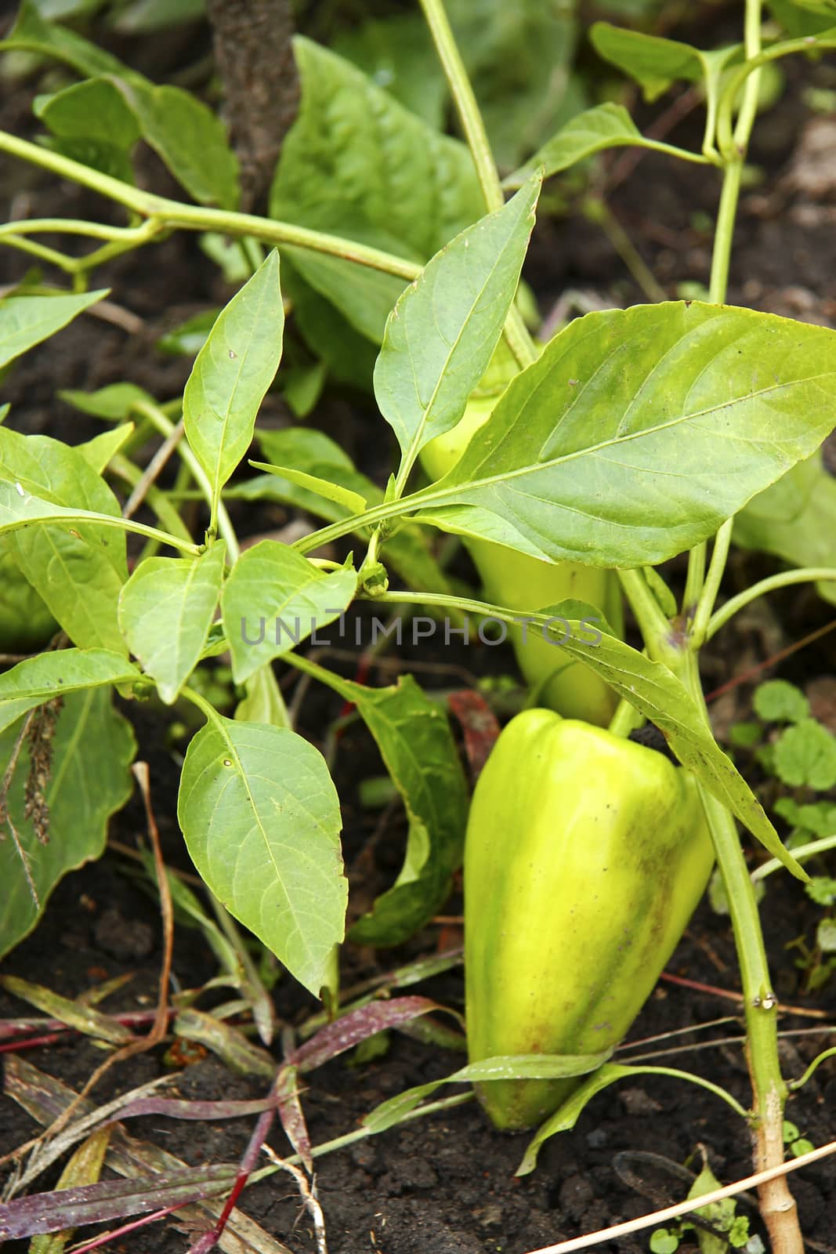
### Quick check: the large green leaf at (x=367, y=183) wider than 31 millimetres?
yep

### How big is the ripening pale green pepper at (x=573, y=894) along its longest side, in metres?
0.096

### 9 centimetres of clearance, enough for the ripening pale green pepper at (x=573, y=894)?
yep

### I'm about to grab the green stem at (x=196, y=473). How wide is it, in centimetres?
0.4

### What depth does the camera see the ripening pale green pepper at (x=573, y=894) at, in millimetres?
399

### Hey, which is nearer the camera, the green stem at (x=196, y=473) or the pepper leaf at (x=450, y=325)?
pepper leaf

